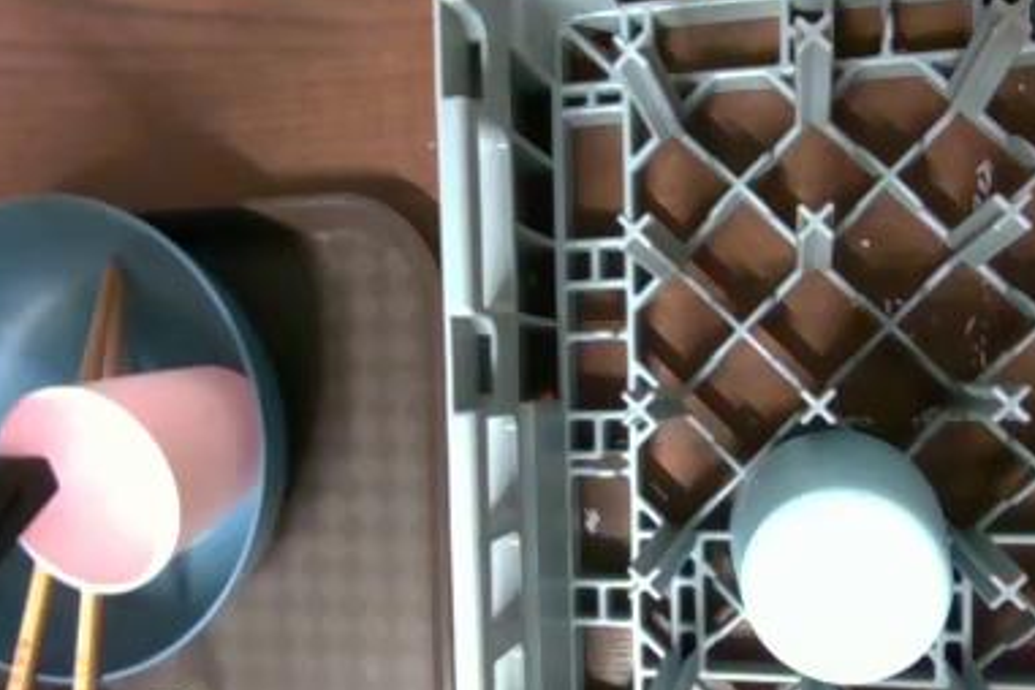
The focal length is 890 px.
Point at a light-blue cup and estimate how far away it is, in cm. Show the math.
Position in the image: (843, 555)
Opposite edges: (736, 570), (948, 543)
Apparent span = sqrt((948 - 736)^2 + (570 - 543)^2) = 214 px
Physical span: about 5.9 cm
Distance = focal length * physical span / apparent span = 890 * 5.9 / 214 = 24.5 cm
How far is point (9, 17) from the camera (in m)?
0.417
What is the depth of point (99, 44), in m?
0.407
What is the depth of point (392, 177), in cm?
37.9
